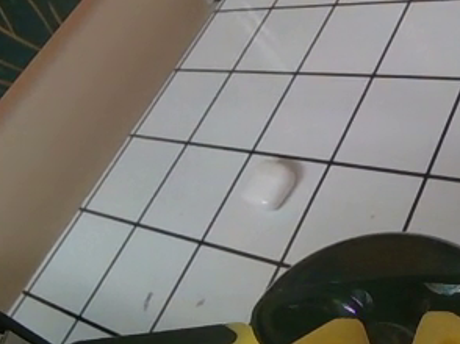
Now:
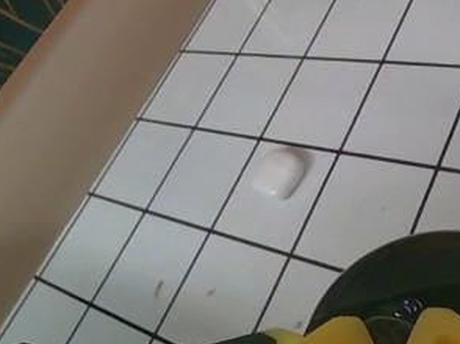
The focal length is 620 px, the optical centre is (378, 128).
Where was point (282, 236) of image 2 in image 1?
[272, 246]
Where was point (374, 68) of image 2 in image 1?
[365, 81]
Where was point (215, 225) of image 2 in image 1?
[205, 237]
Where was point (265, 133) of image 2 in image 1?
[257, 146]
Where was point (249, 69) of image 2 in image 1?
[242, 85]
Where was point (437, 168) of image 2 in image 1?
[426, 175]
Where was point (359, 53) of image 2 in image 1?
[350, 68]
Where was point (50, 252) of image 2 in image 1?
[40, 267]
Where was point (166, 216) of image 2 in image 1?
[157, 229]
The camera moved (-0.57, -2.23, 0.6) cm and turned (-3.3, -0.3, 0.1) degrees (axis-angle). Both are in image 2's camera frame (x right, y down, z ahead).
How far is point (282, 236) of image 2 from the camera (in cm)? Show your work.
In image 1: (272, 246)
Lens distortion: small
Without the rotation = (272, 246) rotated by (3.3, 0.3, -0.1) degrees = (276, 209)
Disparity in y = 209 − 236 = -27 px
Pixels from centre = 209 − 128 = 81 px
Depth = (focal length × move down − pixels from centre × move ahead) / disparity = (620 × (-2.23) − 81 × 0.6) / (-27) = (-1382.6 − 48.6) / (-27) = -1431.2 / (-27) = 53.0 cm
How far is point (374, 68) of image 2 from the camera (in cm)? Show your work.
In image 1: (365, 81)
Lens distortion: small
Without the rotation = (365, 81) rotated by (3.3, 0.3, -0.1) degrees = (368, 45)
Disparity in y = 45 − 68 = -23 px
Pixels from centre = 45 − 128 = -83 px
Depth = (focal length × move down − pixels from centre × move ahead) / disparity = (620 × (-2.23) − (-83) × 0.6) / (-23) = (-1382.6 − (-49.8)) / (-23) = -1332.8 / (-23) = 57.9 cm
